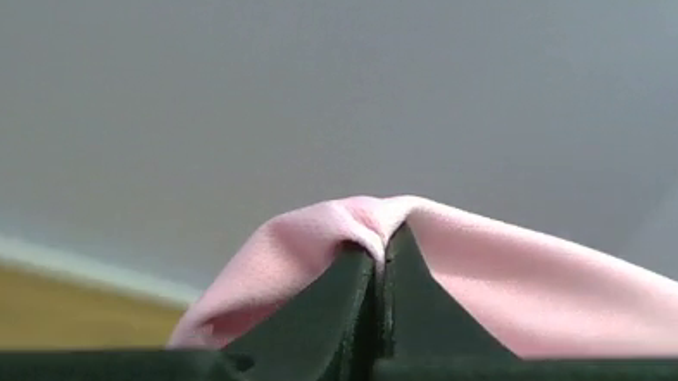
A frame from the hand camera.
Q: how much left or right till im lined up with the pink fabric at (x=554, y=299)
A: The lateral offset of the pink fabric from the gripper fingertips is 48mm to the right.
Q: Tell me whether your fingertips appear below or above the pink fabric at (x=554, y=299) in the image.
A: In the image, the fingertips are above the pink fabric at (x=554, y=299).
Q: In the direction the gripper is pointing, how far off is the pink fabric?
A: The approach-axis offset between the TCP and the pink fabric is 12mm.
